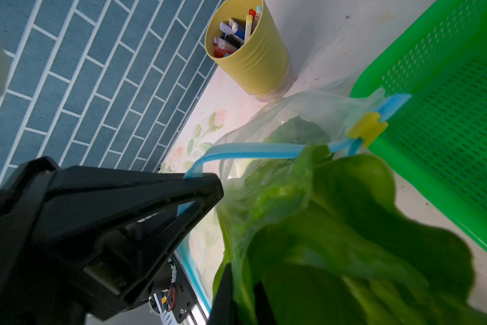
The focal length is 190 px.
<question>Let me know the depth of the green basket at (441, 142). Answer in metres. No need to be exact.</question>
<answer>0.26 m</answer>
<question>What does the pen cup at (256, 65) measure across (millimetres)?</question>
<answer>115 mm</answer>
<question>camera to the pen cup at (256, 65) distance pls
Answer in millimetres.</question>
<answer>318 mm</answer>
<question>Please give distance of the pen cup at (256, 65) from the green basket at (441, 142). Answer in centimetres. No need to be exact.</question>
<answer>28 cm</answer>
